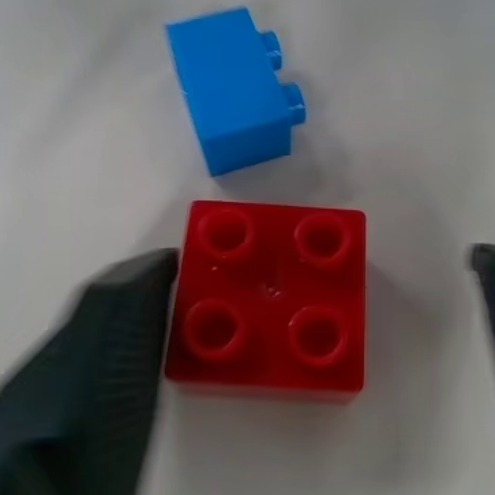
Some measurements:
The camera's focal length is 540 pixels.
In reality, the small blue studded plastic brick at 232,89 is 20 mm wide.
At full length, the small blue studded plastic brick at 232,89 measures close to 34 mm.
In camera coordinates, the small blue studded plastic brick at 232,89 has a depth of 112 mm.
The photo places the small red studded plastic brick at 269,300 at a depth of 91 mm.
